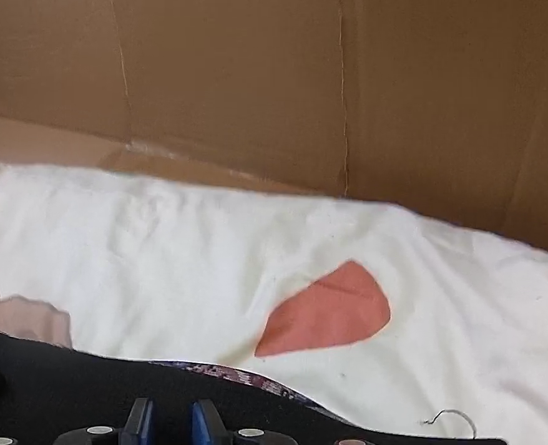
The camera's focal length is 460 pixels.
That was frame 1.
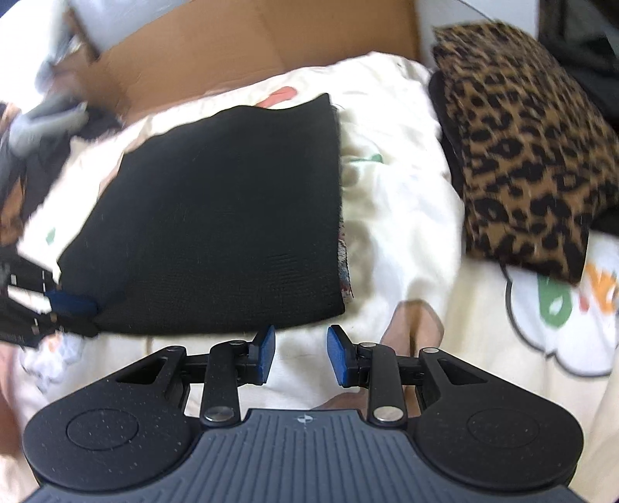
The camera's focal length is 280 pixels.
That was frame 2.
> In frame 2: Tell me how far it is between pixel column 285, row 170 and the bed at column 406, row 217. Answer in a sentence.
It's about 107 mm.
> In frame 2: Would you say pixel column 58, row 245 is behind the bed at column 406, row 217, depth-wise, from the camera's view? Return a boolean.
true
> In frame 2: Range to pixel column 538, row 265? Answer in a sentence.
The depth is 139 mm.
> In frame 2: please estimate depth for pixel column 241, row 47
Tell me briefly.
Estimated at 418 mm.
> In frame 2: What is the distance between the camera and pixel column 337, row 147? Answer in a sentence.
I'd estimate 234 mm.
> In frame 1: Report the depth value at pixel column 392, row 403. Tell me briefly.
Approximately 204 mm.
